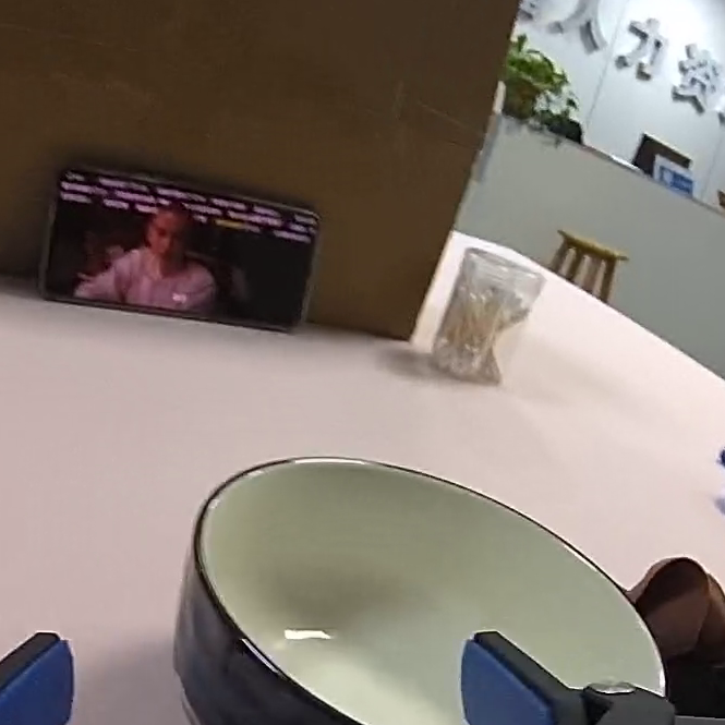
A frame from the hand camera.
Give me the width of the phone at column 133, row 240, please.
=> ~7.7 centimetres
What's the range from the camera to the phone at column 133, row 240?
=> ~44.5 centimetres
